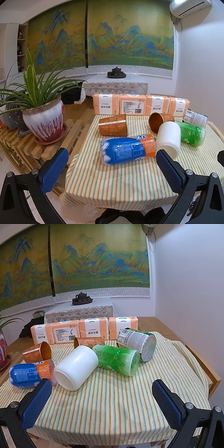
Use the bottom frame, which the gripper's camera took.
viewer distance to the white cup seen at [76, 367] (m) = 0.242
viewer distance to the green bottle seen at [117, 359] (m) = 0.274
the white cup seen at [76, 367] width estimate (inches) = 2.7
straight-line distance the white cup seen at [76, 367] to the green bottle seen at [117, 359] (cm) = 9.6
